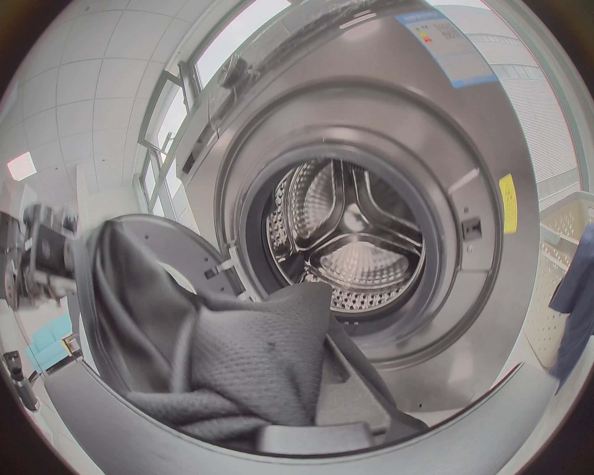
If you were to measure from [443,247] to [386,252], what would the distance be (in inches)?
12.77

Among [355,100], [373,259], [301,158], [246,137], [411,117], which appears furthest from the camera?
[373,259]

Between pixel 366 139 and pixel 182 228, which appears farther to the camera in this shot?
pixel 182 228

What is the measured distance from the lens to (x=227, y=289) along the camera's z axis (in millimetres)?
298

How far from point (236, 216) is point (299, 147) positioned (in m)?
0.17

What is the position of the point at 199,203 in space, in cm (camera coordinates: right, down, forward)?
(-22.7, -7.8, 33.3)

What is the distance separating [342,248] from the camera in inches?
19.92

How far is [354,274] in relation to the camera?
49.3 centimetres

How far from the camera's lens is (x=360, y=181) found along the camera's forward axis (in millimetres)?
411

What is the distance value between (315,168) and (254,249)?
1.076ft

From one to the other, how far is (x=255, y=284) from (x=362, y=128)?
1.027 ft

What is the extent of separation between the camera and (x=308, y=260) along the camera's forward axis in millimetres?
598

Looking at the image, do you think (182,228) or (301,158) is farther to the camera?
(182,228)

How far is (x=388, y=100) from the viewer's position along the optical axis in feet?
0.38

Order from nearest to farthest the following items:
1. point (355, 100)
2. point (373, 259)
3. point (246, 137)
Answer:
point (355, 100)
point (246, 137)
point (373, 259)

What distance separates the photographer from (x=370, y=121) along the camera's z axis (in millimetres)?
135

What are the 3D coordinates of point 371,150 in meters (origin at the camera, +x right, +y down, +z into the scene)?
(0.077, -0.090, 0.145)

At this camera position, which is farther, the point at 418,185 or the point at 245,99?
the point at 245,99

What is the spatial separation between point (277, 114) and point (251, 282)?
11.91 inches

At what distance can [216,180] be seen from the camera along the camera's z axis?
27.6 centimetres

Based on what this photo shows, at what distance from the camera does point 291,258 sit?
1.854 feet

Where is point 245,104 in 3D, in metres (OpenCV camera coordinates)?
(-0.077, -0.195, 0.187)

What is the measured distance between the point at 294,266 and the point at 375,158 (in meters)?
0.42
